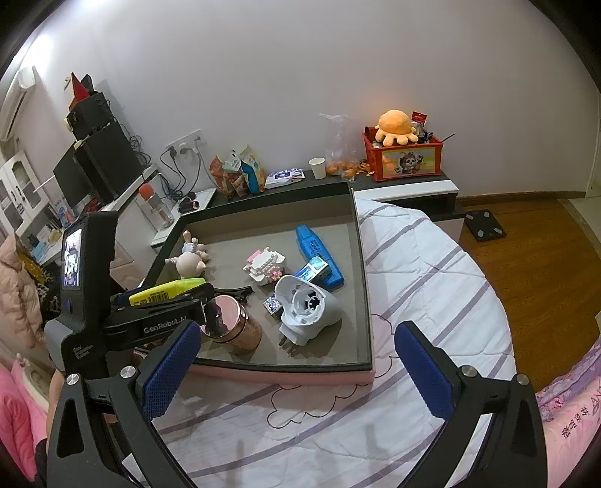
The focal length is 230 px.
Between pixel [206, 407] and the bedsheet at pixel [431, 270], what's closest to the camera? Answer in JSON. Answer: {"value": "pixel [206, 407]"}
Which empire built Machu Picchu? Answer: The Inca Empire built Machu Picchu.
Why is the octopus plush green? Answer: The octopus plush isn't green, it's orange.
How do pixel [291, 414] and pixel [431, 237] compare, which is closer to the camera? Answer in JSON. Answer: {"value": "pixel [291, 414]"}
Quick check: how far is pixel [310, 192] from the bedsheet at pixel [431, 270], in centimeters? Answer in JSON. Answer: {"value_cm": 18.9}
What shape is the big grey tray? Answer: The tray is roughly rectangular.
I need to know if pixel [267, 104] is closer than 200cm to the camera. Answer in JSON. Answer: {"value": true}
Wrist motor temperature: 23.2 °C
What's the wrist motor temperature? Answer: 23.2 °C
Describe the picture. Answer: A gripper is held over a tray of small objects on striped white fabric, in a room with a cluttered desk and a low cabinet by the wall.
